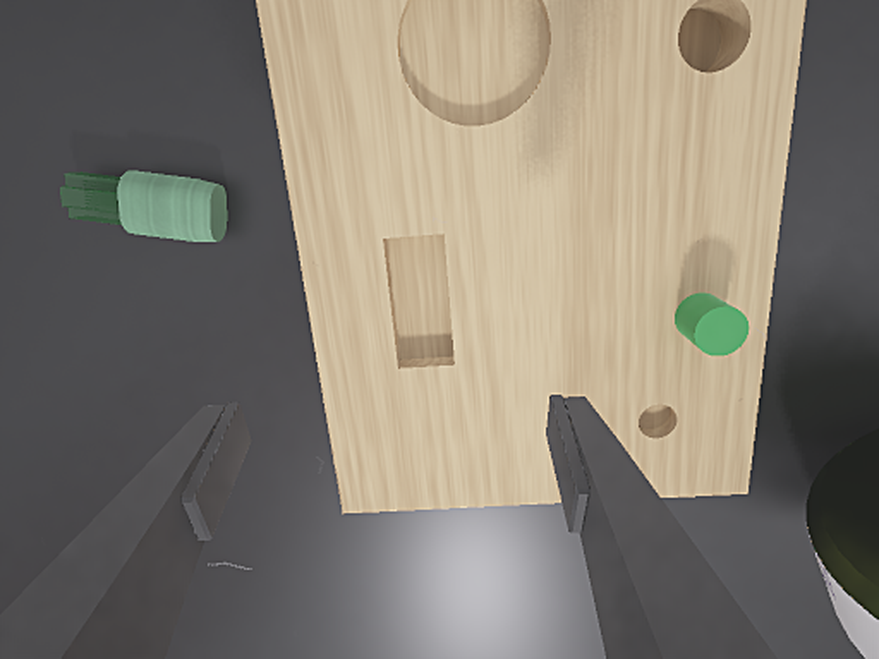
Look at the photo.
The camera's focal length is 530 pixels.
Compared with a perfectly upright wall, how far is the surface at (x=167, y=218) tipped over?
86 degrees
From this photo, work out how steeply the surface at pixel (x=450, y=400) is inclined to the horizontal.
0 degrees
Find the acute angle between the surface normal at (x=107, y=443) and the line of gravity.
0 degrees
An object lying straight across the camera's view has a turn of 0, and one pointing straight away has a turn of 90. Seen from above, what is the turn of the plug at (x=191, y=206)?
7 degrees
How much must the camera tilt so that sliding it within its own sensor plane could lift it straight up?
71 degrees
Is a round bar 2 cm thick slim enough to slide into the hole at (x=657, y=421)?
No
